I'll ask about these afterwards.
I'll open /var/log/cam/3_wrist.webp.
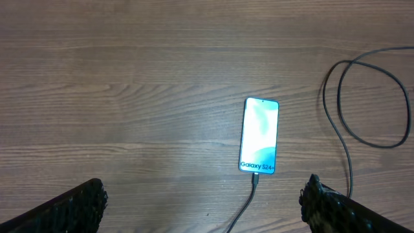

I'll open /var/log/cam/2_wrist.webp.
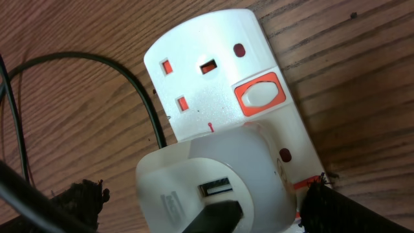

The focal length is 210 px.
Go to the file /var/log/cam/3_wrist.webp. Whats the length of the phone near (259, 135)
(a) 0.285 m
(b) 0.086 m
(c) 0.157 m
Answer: (c)
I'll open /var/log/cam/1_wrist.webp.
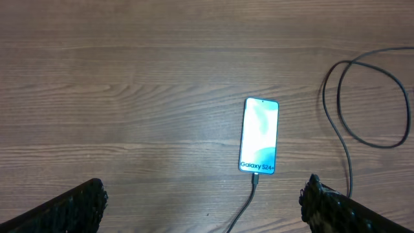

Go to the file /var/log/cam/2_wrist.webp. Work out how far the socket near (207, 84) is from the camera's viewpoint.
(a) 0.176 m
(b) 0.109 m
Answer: (b)
